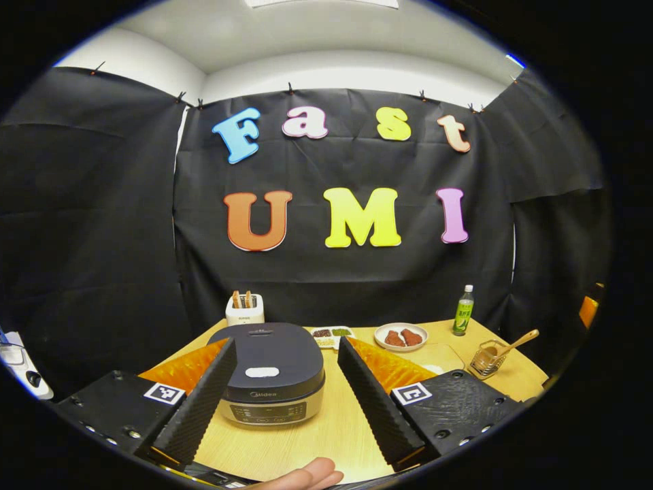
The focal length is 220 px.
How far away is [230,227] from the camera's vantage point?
2.970ft

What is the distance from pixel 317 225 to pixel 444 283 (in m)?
0.70

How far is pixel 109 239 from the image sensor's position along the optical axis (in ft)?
1.67

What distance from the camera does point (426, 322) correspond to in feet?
3.16

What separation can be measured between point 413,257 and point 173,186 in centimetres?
122.0

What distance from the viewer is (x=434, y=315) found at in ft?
3.15

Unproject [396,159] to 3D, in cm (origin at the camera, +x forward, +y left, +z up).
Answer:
(94.8, -35.3, 46.7)

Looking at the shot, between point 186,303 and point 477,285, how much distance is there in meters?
1.50

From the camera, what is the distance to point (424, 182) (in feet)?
3.12

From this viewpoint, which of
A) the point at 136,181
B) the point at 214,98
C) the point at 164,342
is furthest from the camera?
the point at 214,98

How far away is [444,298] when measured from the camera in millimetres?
953

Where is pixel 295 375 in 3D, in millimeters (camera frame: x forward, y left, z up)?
(262, 38, -217)

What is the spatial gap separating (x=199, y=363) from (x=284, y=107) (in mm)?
1220

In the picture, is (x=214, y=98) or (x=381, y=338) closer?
(x=381, y=338)

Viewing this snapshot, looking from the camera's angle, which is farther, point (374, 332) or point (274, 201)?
point (274, 201)

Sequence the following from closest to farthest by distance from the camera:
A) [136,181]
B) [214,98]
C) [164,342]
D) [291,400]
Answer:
[291,400], [136,181], [164,342], [214,98]

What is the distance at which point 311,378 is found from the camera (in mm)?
259

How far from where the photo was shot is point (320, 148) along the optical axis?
36.79 inches

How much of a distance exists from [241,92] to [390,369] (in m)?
1.41

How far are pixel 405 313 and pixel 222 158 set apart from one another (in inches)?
48.77

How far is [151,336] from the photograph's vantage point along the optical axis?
64.3cm

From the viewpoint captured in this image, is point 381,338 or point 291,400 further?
point 381,338

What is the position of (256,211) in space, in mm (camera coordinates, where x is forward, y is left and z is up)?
(927, 313, 174)
